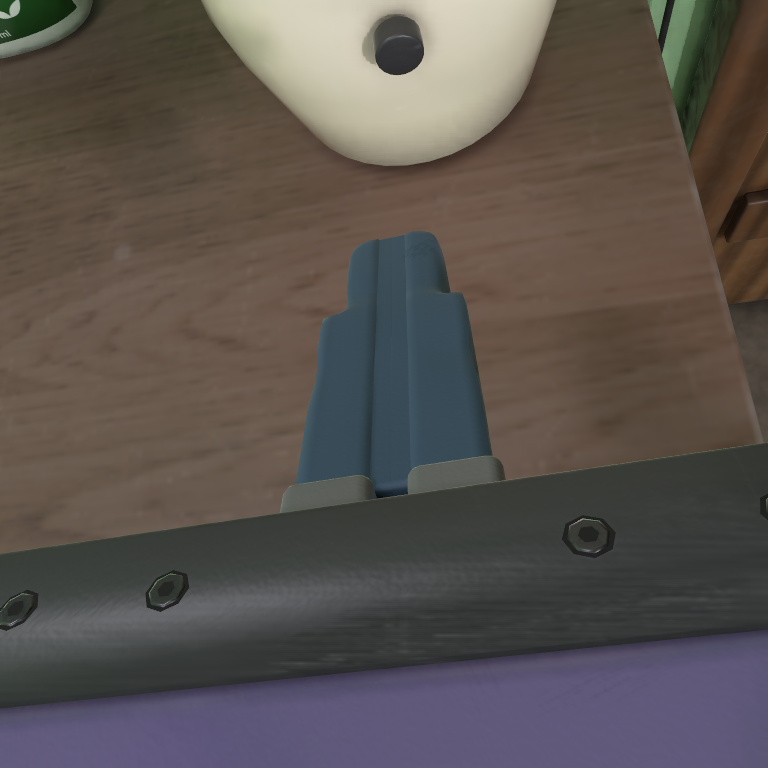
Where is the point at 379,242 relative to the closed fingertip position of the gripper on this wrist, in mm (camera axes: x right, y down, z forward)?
(-6, -9, -10)

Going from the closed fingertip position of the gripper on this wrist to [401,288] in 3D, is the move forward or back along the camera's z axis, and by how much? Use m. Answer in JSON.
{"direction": "back", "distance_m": 0.028}

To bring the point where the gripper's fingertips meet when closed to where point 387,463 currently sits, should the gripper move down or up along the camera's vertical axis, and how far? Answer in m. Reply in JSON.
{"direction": "down", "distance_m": 0.034}

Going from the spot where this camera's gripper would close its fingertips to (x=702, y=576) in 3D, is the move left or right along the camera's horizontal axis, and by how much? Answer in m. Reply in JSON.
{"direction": "right", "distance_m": 0.022}

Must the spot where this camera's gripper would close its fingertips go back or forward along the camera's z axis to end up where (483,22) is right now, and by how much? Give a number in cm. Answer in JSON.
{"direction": "forward", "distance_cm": 6.3}

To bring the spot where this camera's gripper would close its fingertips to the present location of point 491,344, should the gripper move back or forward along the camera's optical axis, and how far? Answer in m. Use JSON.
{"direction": "forward", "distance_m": 0.113}

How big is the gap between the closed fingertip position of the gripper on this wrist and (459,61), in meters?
0.120

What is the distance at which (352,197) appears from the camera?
0.997 feet

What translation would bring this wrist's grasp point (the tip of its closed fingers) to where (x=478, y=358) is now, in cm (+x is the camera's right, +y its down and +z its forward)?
(3.4, 1.2, 11.2)

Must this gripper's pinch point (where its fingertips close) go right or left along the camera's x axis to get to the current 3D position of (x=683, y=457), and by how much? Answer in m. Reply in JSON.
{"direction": "right", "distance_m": 0.026}

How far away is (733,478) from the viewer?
0.202ft

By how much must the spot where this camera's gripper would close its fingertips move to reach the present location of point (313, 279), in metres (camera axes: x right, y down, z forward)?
(-0.038, -0.025, 0.142)

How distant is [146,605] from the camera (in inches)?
2.59

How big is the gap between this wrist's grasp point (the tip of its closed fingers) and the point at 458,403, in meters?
0.064

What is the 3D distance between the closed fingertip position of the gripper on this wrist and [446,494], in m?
0.091

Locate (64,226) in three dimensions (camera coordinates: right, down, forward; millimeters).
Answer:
(-170, -84, 339)

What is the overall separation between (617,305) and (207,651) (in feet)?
0.770

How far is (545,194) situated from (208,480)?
193 millimetres

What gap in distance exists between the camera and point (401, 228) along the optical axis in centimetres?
29.2

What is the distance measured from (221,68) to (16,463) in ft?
0.764
